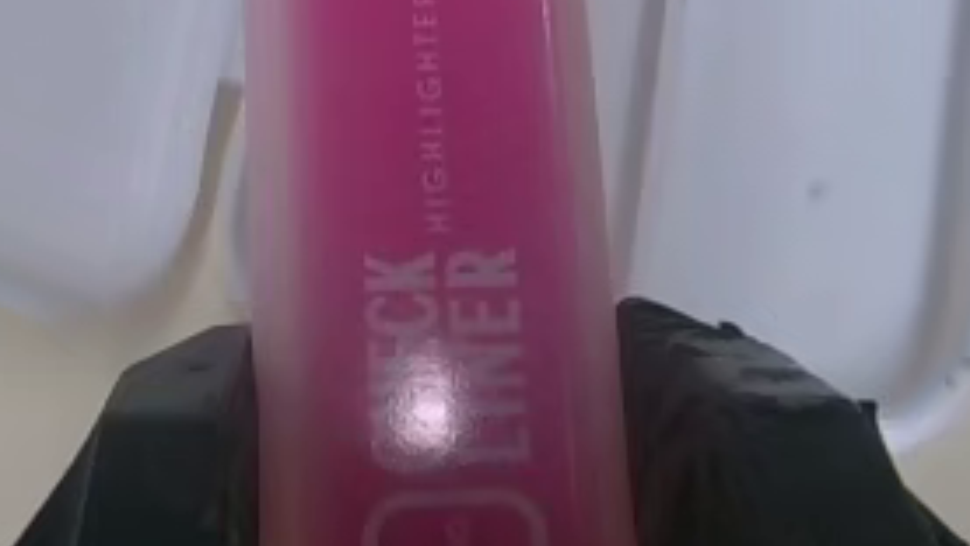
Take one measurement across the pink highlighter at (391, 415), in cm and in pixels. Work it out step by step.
Real size ≈ 2.3 cm
Opposite edges: (264, 422), (617, 404)
Size in the image = sqrt((617 - 264)^2 + (422 - 404)^2) = 353 px
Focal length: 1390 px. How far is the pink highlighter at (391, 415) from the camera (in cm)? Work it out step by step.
Depth = focal length * real size / size in the image = 1390 * 2.3 / 353 = 9.1 cm
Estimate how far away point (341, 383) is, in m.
0.09
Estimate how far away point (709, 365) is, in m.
0.09
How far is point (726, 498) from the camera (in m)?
0.08
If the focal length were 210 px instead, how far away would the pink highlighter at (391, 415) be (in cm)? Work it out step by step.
Depth = focal length * real size / size in the image = 210 * 2.3 / 353 = 1.4 cm
